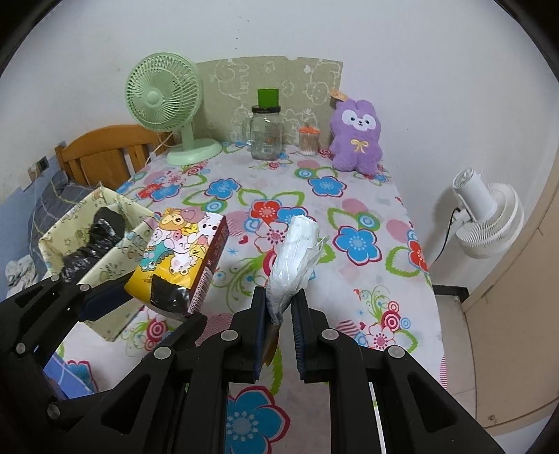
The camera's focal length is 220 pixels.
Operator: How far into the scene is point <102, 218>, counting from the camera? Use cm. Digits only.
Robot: 18.1
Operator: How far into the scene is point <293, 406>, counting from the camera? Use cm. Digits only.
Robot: 16.4
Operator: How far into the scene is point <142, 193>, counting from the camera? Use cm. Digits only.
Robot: 42.8
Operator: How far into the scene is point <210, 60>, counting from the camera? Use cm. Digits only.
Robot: 45.6
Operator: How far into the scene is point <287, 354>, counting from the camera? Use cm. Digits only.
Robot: 20.6
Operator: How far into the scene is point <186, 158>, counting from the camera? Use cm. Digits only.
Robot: 52.3
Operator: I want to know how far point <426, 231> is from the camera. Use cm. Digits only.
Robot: 73.6
